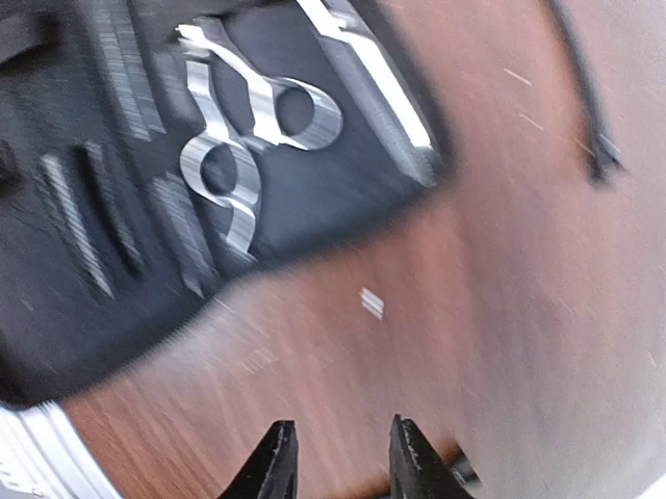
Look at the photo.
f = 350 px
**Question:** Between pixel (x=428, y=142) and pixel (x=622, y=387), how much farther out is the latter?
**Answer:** Estimated 5.4cm.

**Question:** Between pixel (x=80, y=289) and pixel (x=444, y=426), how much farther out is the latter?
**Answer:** Estimated 6.5cm.

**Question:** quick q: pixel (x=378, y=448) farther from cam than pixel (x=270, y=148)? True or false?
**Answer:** True.

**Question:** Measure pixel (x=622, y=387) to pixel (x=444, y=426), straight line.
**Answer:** That's roughly 14.9cm.

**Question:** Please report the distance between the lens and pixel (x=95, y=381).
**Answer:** Its depth is about 9.6cm.

